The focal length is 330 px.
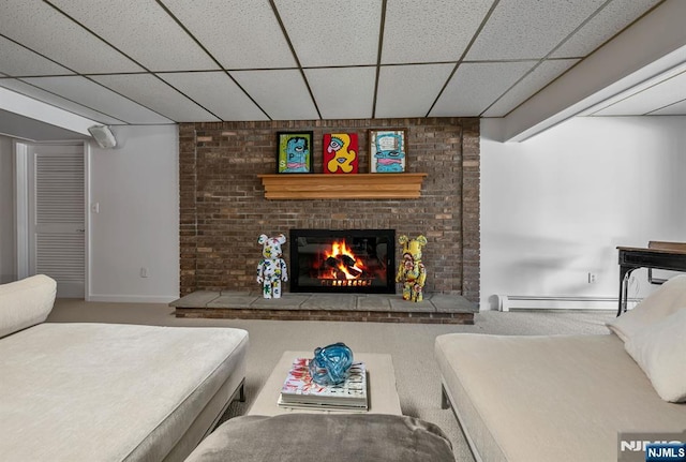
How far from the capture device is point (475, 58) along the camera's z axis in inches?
96.2

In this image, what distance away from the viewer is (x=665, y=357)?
46.6 inches

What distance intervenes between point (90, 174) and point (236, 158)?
1.90 meters

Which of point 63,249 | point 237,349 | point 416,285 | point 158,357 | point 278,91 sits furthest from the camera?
point 63,249

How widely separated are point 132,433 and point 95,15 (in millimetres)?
2254

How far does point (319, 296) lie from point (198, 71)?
2556mm

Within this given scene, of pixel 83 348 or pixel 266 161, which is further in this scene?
pixel 266 161

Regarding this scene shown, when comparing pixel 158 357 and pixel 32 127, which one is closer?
pixel 158 357

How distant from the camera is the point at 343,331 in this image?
3.15 metres

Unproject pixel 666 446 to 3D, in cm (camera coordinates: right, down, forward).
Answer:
(89, 60, 91)

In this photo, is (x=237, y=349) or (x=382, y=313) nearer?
(x=237, y=349)

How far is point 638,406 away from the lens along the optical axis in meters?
1.08

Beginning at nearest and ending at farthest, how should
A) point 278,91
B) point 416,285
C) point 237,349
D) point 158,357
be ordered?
point 158,357 → point 237,349 → point 278,91 → point 416,285

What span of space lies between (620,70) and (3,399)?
3.53m

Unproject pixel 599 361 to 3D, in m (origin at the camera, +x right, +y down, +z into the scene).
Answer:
(1.10, 0.56, 1.41)

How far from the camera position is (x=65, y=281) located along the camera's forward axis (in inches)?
173

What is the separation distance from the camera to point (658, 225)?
12.3 ft

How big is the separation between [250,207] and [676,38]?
12.6ft

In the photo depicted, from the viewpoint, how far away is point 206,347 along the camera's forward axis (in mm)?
1571

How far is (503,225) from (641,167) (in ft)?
5.42

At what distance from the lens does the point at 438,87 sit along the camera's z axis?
2.99m

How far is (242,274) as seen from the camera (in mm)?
4113

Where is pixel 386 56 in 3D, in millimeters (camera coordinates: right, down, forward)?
(316, -1274, 2396)
